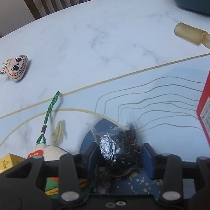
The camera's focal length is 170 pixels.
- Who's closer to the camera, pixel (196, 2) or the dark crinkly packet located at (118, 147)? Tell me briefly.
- The dark crinkly packet located at (118, 147), it seems.
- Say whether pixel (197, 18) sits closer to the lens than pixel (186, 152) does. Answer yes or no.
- No.
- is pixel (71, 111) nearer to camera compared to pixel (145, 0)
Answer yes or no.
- Yes.
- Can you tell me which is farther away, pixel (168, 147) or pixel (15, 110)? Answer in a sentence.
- My answer is pixel (15, 110).
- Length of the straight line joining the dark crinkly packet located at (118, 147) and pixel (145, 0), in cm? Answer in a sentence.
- The distance is about 36.3 cm.
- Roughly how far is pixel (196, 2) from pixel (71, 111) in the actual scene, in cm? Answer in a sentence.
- That's roughly 29.7 cm.
